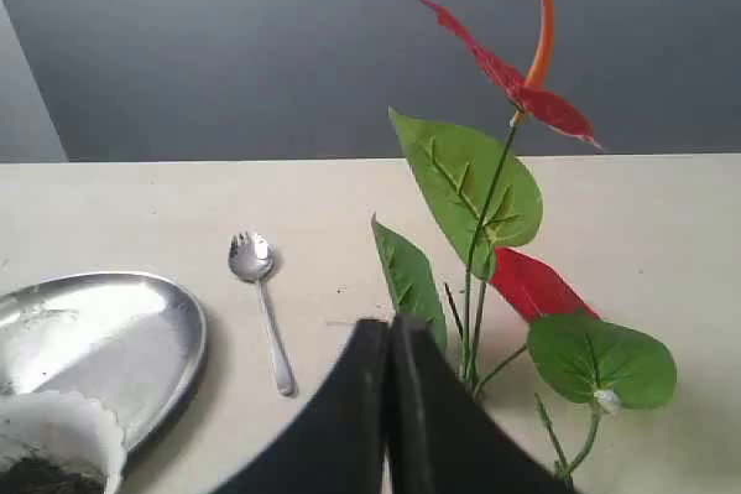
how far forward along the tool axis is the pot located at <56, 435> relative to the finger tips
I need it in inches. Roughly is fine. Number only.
5
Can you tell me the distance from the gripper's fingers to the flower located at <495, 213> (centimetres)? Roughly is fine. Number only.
22
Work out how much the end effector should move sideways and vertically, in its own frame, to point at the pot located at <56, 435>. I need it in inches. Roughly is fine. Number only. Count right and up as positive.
[-6, -5]
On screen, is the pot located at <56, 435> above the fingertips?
no
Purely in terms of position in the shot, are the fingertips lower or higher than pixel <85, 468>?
higher
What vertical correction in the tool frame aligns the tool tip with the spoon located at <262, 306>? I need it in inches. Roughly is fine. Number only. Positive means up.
-7
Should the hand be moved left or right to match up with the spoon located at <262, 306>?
left
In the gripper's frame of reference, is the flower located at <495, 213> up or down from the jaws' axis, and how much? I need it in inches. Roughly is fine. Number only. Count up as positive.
-2
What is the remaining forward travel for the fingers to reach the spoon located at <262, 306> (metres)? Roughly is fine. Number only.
0.32
